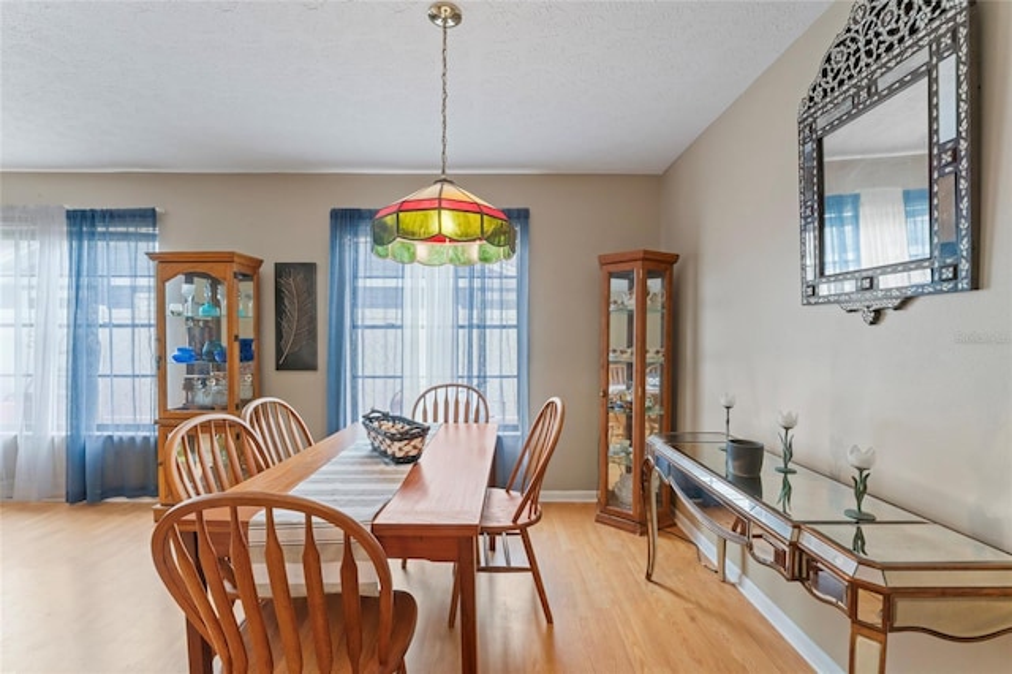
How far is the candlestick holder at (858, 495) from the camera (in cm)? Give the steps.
Opposite edges: (855, 467), (862, 522)
Actual span ≈ 15.2 cm
Span in pixels = √((862 - 855)² + (522 - 467)²) = 55 px
Focal length ≈ 480 px
Depth = focal length · actual span / span in pixels = 480 · 15.2 / 55 = 132.7 cm
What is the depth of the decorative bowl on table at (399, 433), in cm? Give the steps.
Opposite edges: (361, 421), (425, 443)
Actual span ≈ 28.9 cm
Span in pixels = √((425 - 361)² + (443 - 421)²) = 68 px
Depth = focal length · actual span / span in pixels = 480 · 28.9 / 68 = 204.0 cm
